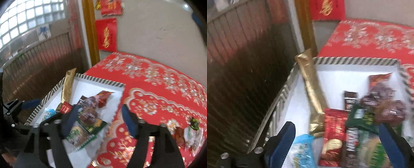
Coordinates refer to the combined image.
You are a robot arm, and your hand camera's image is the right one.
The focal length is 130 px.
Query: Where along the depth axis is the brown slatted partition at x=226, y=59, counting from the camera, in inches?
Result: 12.2 inches.
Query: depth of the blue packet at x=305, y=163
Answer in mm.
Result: 148 millimetres.
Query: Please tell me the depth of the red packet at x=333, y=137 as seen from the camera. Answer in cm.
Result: 17.0 centimetres.
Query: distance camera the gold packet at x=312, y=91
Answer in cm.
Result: 21.1 centimetres.
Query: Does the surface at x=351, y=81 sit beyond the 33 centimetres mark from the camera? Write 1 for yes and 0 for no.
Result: 0
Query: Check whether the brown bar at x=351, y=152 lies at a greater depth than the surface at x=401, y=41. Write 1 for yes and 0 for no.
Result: 0
